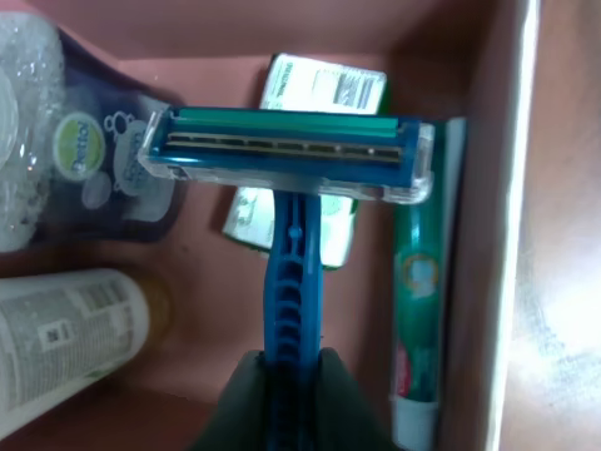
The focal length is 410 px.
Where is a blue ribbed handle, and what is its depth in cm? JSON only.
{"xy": [293, 279], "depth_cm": 8.5}
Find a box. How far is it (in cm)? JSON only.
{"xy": [451, 48], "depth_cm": 17.8}
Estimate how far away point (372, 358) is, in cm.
19.7
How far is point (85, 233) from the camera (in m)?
0.166
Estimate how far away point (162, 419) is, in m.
0.203
